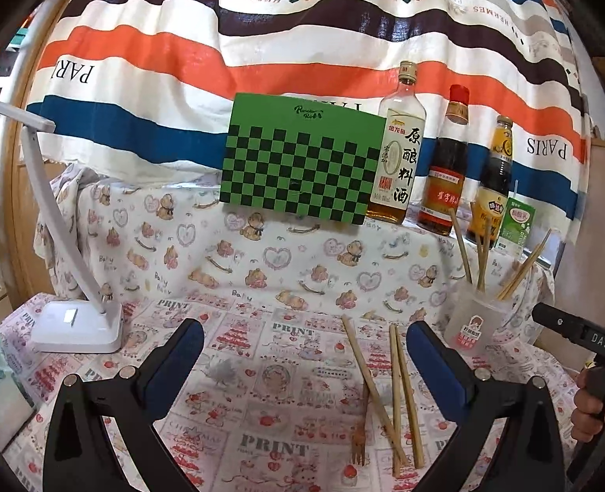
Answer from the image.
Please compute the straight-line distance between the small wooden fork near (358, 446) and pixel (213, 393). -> 13.6 cm
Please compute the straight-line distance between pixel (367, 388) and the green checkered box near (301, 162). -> 25.3 cm
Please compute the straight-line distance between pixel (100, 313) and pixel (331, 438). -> 26.5 cm
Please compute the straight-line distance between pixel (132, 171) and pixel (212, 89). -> 16.2 cm
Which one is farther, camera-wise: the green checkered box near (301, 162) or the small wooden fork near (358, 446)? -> the green checkered box
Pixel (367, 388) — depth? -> 21.3 cm
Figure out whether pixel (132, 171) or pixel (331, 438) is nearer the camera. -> pixel (331, 438)
